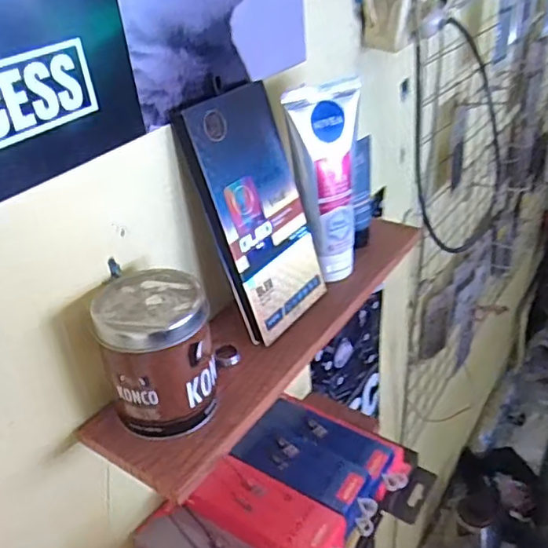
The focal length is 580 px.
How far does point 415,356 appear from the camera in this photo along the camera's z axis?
104.6cm

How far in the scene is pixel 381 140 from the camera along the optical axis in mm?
750

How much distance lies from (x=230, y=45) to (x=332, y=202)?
0.530ft

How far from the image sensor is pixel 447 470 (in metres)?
1.761

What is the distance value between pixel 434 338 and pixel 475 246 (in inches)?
9.85

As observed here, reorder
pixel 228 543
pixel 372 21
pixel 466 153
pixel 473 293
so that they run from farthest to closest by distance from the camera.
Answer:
pixel 473 293 > pixel 466 153 > pixel 372 21 > pixel 228 543

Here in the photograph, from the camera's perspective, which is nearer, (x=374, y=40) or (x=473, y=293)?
(x=374, y=40)

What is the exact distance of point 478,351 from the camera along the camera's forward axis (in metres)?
1.992

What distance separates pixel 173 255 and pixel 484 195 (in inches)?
35.52

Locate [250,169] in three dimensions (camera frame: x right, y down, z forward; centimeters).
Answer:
(-1.9, -8.3, 45.7)

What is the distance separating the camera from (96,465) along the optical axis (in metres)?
0.432

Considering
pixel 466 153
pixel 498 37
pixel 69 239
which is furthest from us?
pixel 466 153

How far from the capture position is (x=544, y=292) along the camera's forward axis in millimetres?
2333

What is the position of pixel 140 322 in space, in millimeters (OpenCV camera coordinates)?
(-84, 30, 361)

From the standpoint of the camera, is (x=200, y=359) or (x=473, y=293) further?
(x=473, y=293)

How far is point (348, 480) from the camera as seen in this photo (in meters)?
0.498

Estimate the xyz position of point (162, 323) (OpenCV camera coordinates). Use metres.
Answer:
(-0.070, 0.031, 0.362)

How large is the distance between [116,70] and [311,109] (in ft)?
0.562

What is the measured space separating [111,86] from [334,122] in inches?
7.98

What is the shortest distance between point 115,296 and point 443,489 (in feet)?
5.224

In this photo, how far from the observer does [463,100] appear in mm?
902

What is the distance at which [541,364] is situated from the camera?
217.6 cm
